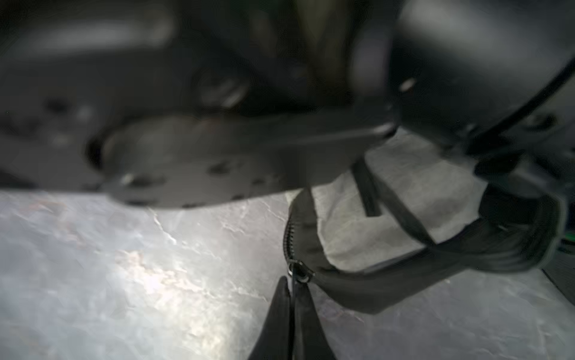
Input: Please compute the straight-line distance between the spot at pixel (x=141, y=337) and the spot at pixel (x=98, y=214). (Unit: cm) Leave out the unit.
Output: 6.8
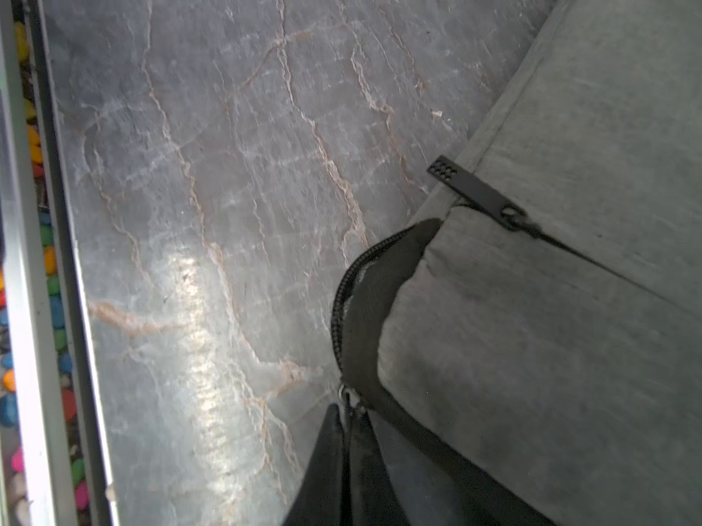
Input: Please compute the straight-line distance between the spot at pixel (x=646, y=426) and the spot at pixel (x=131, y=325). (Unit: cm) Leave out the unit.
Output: 20.5
